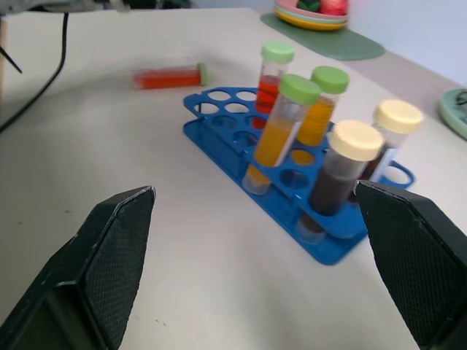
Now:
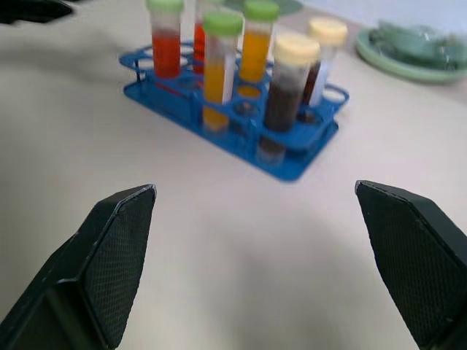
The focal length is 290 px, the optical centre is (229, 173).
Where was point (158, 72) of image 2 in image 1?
[216, 121]
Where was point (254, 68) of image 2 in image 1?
[314, 131]
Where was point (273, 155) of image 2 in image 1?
[313, 233]
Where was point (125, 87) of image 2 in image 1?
[185, 125]
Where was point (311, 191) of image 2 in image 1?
[345, 282]
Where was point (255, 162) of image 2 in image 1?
[293, 234]
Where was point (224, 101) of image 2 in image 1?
[273, 166]
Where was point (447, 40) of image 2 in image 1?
out of view
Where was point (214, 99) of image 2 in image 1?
[263, 162]
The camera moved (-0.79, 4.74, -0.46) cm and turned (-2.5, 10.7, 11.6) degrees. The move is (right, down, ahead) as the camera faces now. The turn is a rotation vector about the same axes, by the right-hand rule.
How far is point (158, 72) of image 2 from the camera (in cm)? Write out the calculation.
In image 1: (216, 121)
Lens distortion: small
Without the rotation = (216, 121) rotated by (2.5, -10.7, -11.6) degrees = (149, 116)
Parallax in y = 116 − 72 = 44 px
Pixels from centre = 116 − 173 = -57 px
Depth = (focal length × move down − pixels from centre × move ahead) ÷ parallax = (290 × 4.74 − (-57) × (-0.46)) ÷ 44 = (1374.6 − 26.22) ÷ 44 = 1348.38 ÷ 44 = 30.6 cm
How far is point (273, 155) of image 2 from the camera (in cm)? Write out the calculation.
In image 1: (313, 233)
Lens distortion: small
Without the rotation = (313, 233) rotated by (2.5, -10.7, -11.6) degrees = (265, 206)
Parallax in y = 206 − 155 = 51 px
Pixels from centre = 206 − 173 = 33 px
Depth = (focal length × move down − pixels from centre × move ahead) ÷ parallax = (290 × 4.74 − 33 × (-0.46)) ÷ 51 = (1374.6 − (-15.18)) ÷ 51 = 1389.78 ÷ 51 = 27.3 cm
